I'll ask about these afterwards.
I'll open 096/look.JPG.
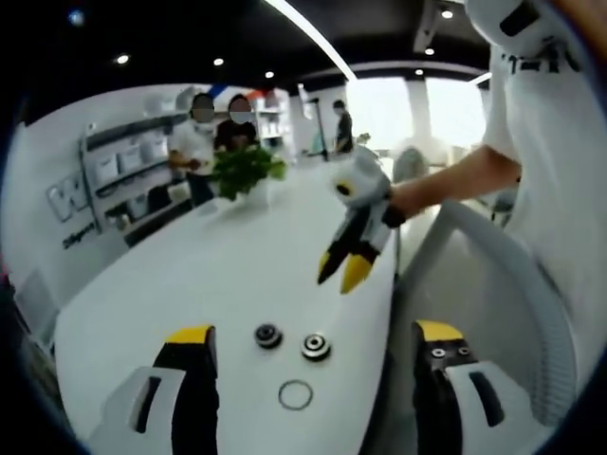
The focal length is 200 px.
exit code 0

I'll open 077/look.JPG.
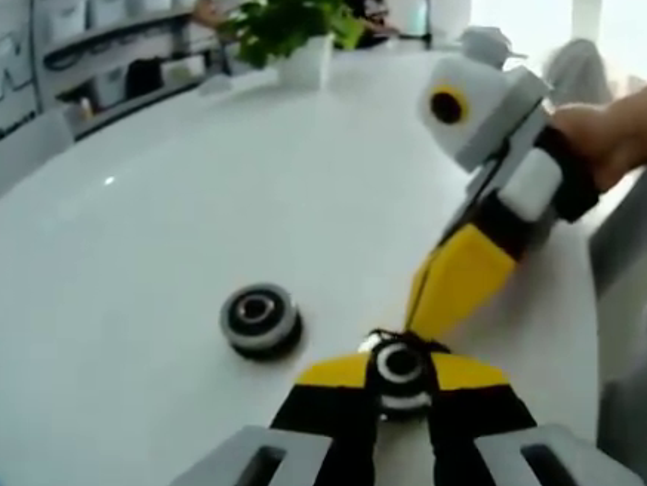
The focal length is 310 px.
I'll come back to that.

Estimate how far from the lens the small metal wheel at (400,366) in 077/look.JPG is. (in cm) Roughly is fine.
12
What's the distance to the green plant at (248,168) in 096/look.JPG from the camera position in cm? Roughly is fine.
79
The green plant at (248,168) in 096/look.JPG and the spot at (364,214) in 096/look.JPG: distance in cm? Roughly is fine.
64
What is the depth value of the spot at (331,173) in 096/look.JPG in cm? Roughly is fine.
136
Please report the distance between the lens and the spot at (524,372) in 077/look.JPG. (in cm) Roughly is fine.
12
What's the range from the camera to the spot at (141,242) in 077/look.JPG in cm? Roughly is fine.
26
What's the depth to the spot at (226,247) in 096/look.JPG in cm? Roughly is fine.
60
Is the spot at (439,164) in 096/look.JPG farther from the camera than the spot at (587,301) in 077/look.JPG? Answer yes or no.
yes
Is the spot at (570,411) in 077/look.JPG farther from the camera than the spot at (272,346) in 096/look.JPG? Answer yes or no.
no
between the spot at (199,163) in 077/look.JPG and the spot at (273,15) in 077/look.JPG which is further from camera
spot at (273,15) in 077/look.JPG
